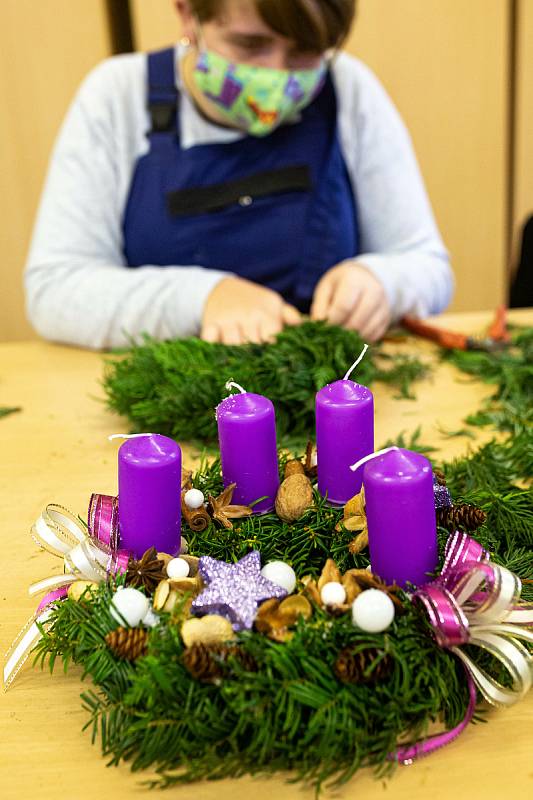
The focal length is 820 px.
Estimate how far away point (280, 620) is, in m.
0.43
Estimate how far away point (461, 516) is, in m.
0.52
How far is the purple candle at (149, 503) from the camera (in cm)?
48.0
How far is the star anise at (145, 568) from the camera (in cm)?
47.2
